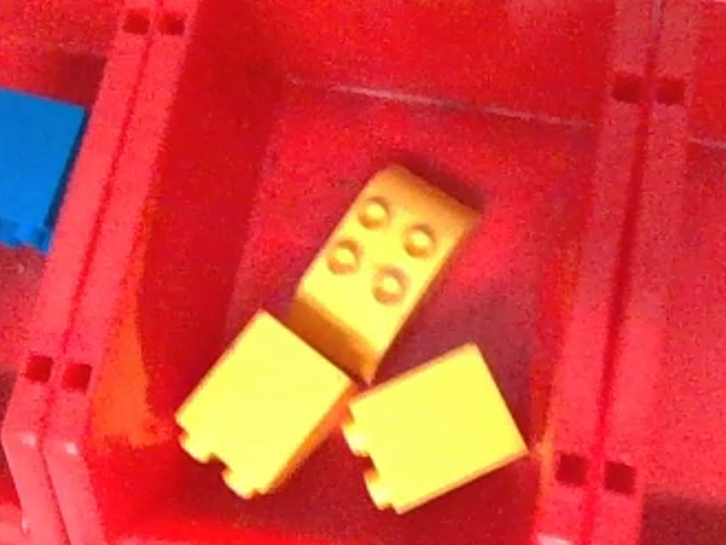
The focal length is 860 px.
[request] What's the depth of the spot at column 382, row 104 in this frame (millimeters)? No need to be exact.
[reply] 287 millimetres.
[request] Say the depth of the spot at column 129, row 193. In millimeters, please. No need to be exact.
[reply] 207 millimetres.
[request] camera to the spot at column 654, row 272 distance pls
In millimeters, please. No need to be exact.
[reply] 186 millimetres.
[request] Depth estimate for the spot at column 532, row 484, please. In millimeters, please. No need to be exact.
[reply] 247 millimetres.
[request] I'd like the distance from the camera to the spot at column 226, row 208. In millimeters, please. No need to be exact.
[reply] 259 millimetres.
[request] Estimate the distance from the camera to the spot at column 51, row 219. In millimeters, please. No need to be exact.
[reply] 261 millimetres.
